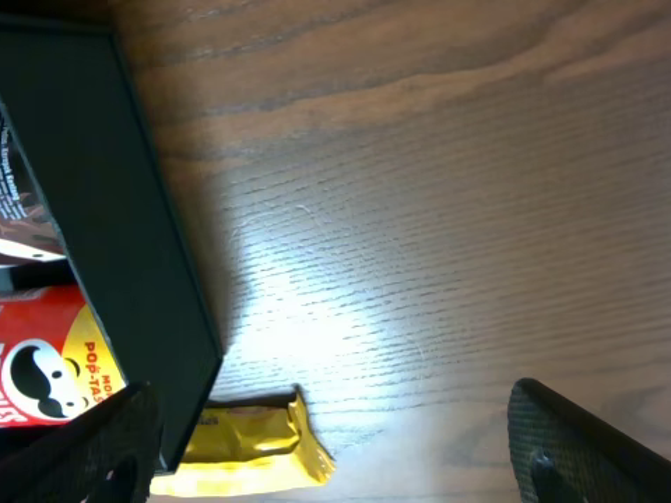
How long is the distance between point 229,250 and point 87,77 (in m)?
0.101

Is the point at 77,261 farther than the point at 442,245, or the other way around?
the point at 442,245

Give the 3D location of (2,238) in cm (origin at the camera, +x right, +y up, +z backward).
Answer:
(-12.2, 0.5, -16.3)

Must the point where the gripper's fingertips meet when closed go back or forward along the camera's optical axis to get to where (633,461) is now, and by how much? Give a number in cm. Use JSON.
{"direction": "back", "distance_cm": 3.4}

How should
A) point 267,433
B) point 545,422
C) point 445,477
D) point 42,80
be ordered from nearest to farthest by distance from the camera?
point 545,422 → point 42,80 → point 267,433 → point 445,477

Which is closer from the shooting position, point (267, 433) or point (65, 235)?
point (65, 235)

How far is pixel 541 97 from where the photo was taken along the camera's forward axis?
0.653ft

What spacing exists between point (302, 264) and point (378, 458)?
0.145m

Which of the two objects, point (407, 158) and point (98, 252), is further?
point (407, 158)

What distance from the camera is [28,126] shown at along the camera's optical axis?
0.140m

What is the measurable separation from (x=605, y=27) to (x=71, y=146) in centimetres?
21.5

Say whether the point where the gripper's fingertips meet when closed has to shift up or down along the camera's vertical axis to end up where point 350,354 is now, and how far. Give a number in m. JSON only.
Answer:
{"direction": "down", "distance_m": 0.024}

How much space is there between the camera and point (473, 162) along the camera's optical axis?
0.212 meters

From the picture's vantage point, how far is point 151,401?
3.64 inches

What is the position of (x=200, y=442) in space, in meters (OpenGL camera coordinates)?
(-0.080, -0.112, -0.265)

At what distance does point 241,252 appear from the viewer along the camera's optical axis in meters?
0.236

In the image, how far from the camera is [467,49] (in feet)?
0.632

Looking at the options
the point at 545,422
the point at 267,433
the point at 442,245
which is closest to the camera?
the point at 545,422

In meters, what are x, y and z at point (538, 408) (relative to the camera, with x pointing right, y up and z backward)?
(0.037, -0.028, -0.082)

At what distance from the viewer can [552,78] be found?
7.71 inches

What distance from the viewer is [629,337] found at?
0.247 metres

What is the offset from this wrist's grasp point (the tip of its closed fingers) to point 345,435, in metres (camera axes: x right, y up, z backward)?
(0.008, -0.081, -0.190)

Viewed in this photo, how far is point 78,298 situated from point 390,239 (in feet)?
0.487

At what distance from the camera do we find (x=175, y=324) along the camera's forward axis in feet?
0.704

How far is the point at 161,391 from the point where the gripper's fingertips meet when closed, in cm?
12.6

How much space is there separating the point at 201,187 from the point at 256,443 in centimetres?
14.8
